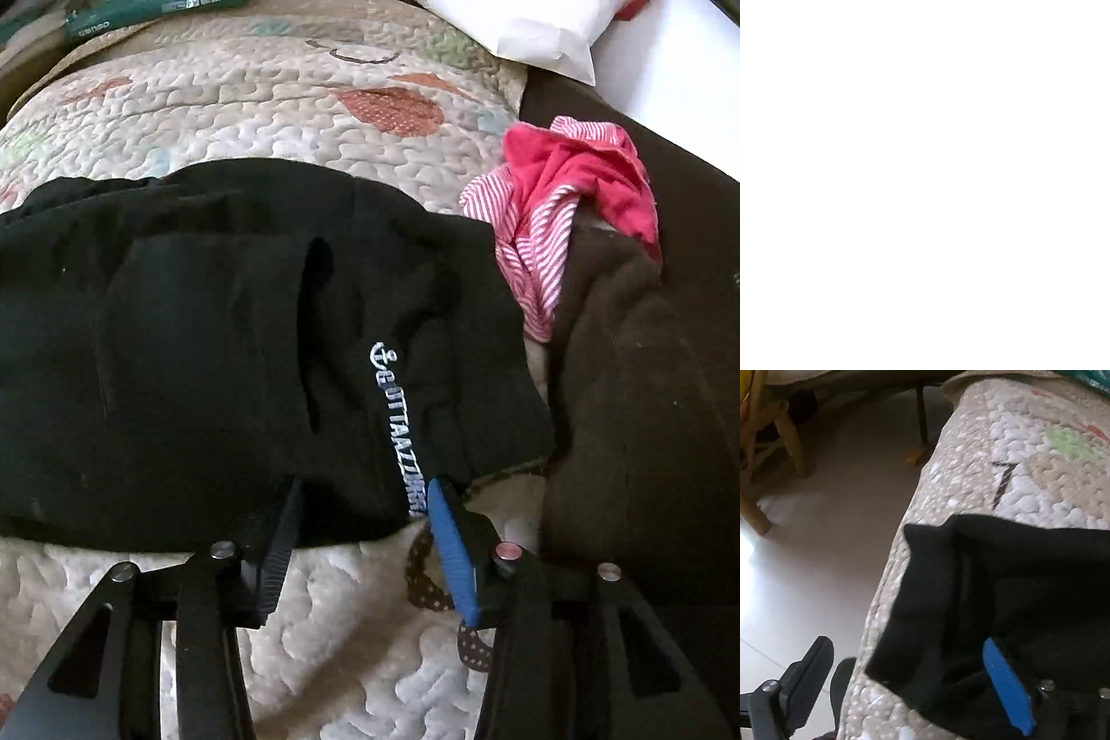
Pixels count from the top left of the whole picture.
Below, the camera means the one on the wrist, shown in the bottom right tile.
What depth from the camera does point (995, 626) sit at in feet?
0.383

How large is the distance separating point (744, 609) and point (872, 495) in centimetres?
48.0

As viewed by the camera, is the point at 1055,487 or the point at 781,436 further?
the point at 781,436

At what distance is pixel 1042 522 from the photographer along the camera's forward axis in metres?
0.157

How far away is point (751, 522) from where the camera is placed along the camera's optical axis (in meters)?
0.505

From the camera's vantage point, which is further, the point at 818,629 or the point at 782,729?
the point at 818,629

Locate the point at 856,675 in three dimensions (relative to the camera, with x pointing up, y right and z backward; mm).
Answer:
(-93, -53, -151)

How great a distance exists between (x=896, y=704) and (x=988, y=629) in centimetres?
7.5

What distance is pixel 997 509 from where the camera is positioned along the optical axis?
17.1cm

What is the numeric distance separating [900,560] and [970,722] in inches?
5.25

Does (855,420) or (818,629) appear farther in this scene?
(855,420)

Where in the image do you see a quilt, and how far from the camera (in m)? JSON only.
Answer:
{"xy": [1037, 452], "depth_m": 0.199}

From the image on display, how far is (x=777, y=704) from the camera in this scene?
52mm

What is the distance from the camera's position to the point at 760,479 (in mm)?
689

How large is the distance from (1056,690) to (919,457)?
610 millimetres

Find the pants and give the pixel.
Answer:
(1056, 595)

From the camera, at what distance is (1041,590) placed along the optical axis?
116 millimetres

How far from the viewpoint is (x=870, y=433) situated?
78.4 centimetres

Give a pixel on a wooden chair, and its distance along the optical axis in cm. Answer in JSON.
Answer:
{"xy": [770, 440], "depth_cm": 50.3}

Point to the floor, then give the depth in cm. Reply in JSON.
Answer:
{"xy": [792, 565], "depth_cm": 50.8}

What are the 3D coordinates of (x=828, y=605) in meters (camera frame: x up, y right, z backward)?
(-0.111, -0.214, -0.460)
